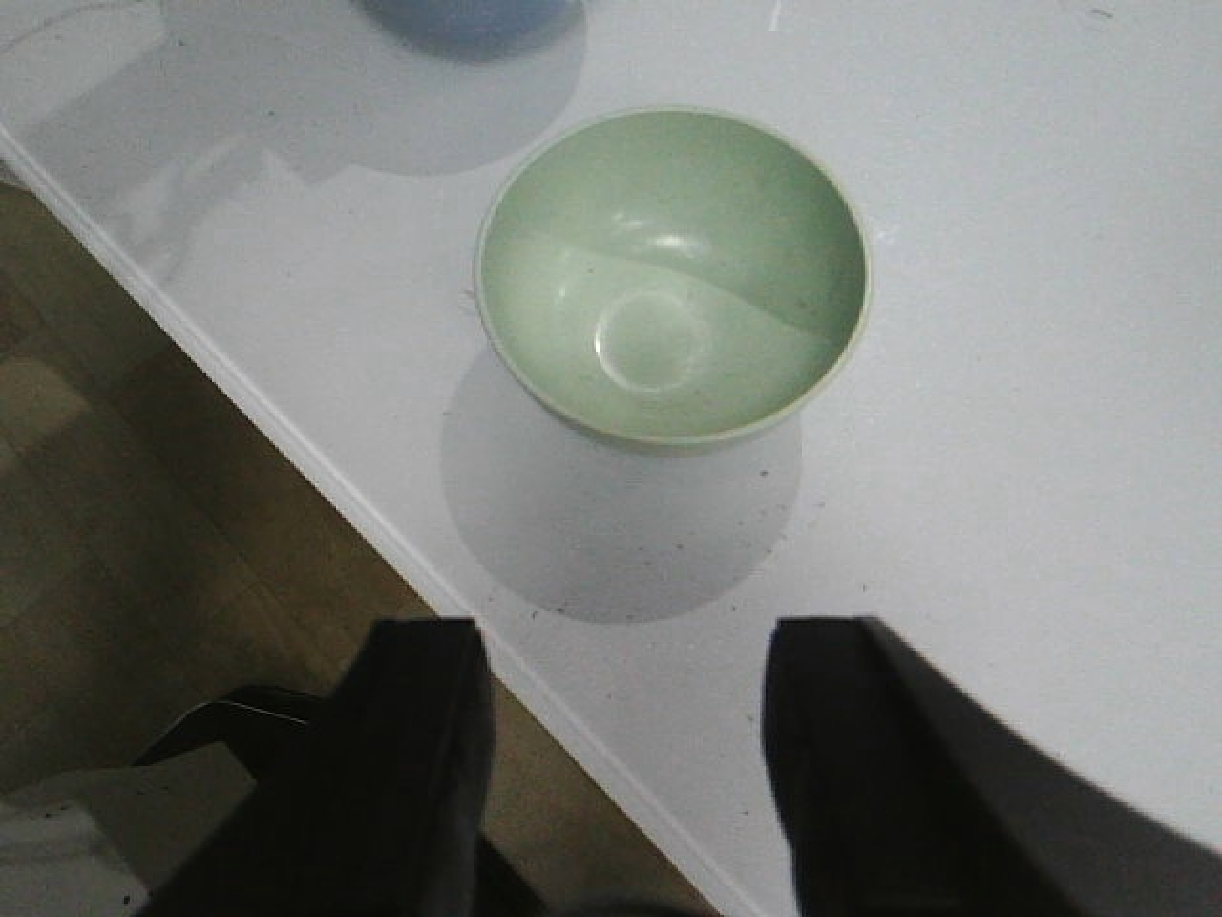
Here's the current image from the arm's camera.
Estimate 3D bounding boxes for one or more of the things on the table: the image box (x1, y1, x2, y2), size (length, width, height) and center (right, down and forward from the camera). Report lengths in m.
1. light green bowl: [477, 109, 867, 447], [0.127, 0.109, 0.064], [0.022, -0.060, 0.345] m

